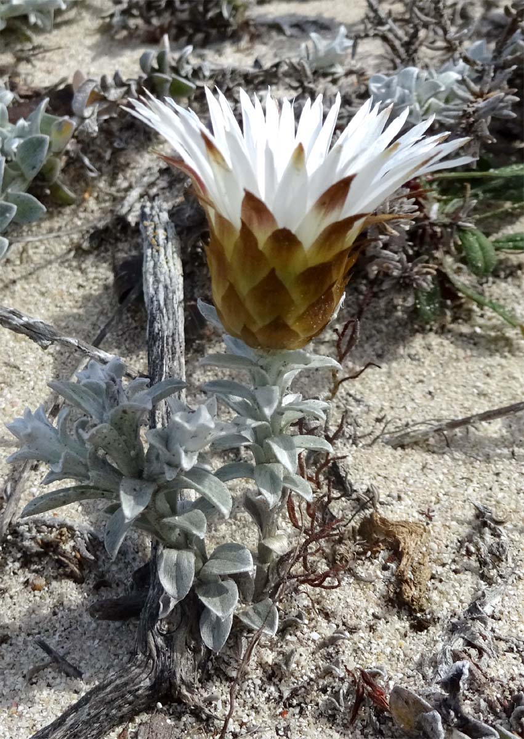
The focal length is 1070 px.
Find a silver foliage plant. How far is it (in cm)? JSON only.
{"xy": [185, 466], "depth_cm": 14.0}
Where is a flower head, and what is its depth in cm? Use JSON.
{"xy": [288, 202], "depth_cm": 12.9}
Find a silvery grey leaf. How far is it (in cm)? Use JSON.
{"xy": [63, 499], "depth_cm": 14.9}
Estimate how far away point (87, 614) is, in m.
0.173
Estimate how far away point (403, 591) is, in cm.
17.3
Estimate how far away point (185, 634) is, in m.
0.160
